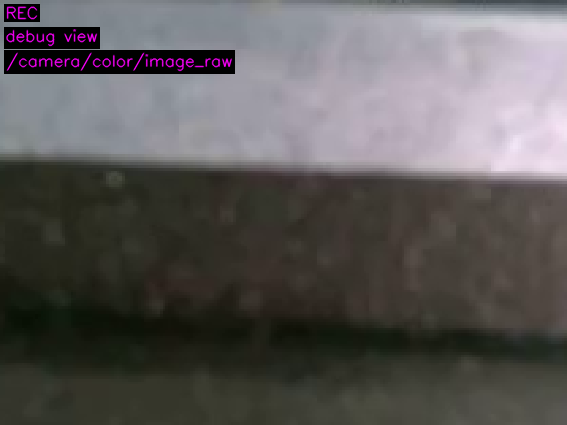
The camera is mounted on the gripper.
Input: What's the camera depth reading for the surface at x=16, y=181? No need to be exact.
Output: 1 inch
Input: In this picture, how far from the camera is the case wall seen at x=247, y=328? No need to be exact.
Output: 1 inch
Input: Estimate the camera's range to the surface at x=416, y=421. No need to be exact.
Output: 1 inch
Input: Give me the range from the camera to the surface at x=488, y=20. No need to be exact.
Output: 1 inch
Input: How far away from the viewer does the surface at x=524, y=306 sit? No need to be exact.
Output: 1 inch
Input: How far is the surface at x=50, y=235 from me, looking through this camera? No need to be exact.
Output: 1 inch
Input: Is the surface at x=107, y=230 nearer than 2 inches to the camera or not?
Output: yes
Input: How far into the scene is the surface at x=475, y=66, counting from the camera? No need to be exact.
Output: 1 inch
